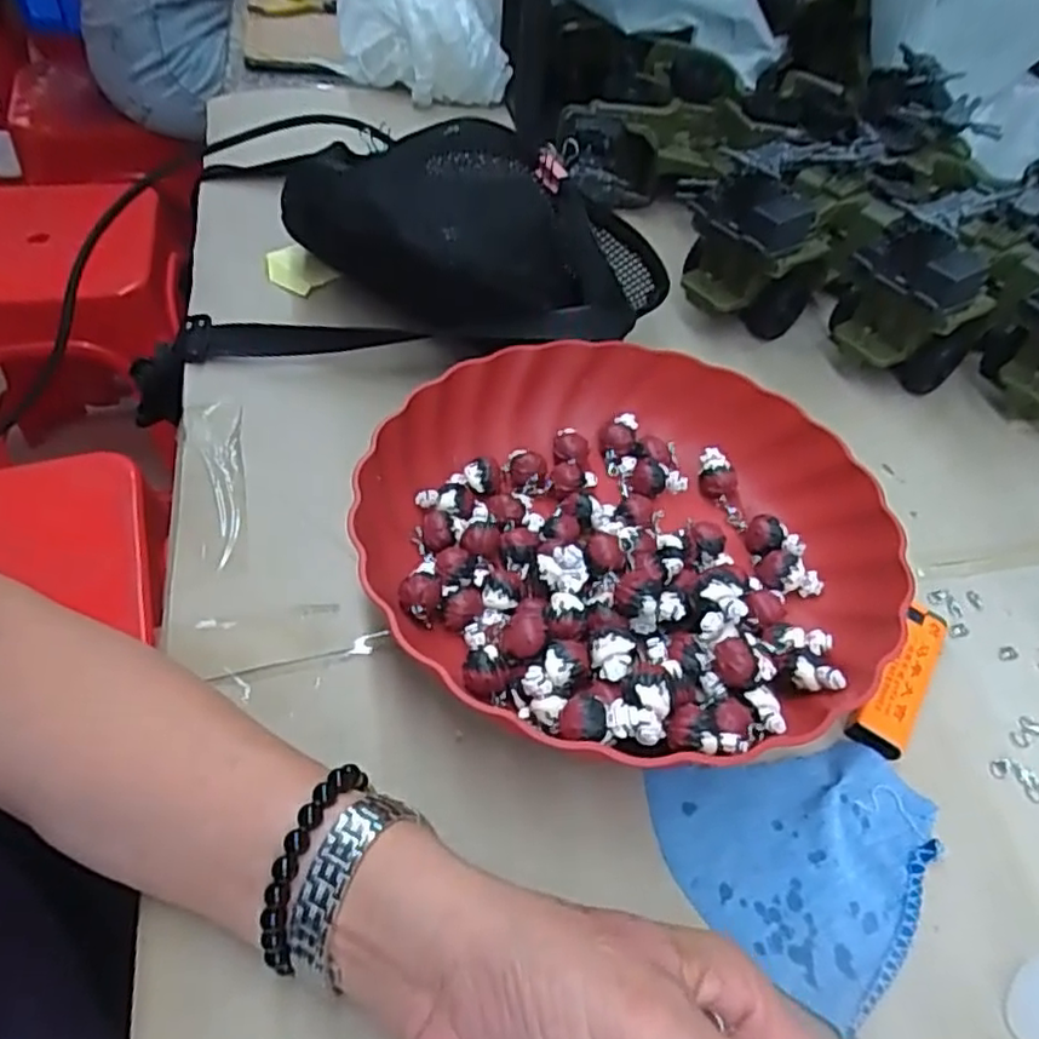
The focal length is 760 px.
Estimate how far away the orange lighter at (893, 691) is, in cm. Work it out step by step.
Edges: (940, 618), (870, 748)
Actual size ~ 6.7 cm
Apparent size = sqrt((940 - 870)**2 + (748 - 618)**2) = 148 px
Distance from the camera = focal length * actual size / apparent size = 760 * 6.7 / 148 = 34.4 cm
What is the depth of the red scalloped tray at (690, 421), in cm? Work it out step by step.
Edges: (346, 532), (905, 535)
Actual size ~ 26.8 cm
Apparent size = sqrt((905 - 346)**2 + (535 - 532)**2) = 559 px
Distance from the camera = focal length * actual size / apparent size = 760 * 26.8 / 559 = 36.4 cm
